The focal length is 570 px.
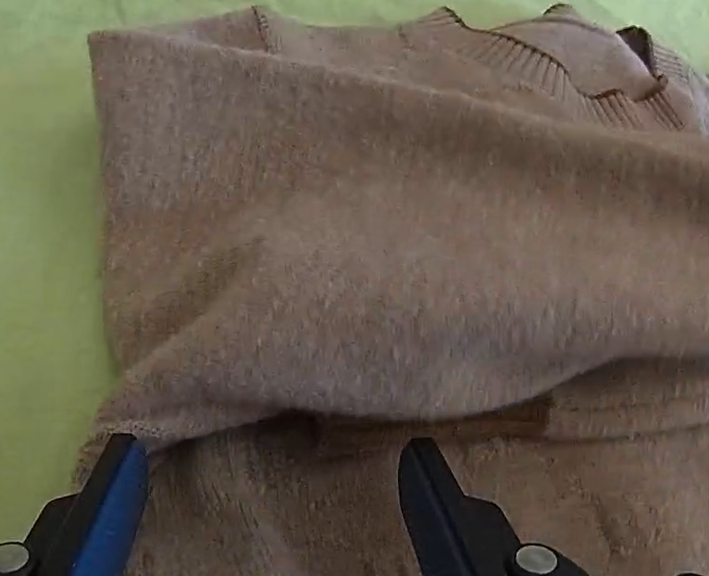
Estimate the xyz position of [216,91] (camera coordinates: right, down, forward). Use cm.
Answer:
(-4.6, -6.8, 18.3)

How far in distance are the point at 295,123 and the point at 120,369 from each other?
9.5 cm

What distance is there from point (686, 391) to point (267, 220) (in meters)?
0.141

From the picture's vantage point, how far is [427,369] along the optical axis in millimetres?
136

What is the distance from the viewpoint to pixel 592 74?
0.268m

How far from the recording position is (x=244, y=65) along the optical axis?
185mm

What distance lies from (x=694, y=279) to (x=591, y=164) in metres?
0.049

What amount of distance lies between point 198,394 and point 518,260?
0.090 metres

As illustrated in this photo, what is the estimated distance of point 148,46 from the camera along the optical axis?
0.186m

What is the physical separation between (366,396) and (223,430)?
1.43 inches

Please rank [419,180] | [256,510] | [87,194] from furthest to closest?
[87,194], [419,180], [256,510]

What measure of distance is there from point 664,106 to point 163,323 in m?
0.271

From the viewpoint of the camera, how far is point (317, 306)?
0.436 feet

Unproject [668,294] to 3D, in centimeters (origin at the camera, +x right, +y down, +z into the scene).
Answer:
(9.3, 0.1, 15.0)

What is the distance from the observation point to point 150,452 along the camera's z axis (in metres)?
0.123

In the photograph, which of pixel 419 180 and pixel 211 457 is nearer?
pixel 211 457

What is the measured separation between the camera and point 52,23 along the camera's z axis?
257 mm

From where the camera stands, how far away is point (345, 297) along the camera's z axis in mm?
135

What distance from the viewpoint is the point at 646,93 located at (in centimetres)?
27.1

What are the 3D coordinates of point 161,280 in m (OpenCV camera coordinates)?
(-0.056, -0.002, 0.158)

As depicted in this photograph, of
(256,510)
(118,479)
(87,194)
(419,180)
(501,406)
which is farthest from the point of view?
(87,194)

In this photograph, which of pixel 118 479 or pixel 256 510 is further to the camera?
pixel 256 510

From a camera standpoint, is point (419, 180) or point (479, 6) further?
point (479, 6)
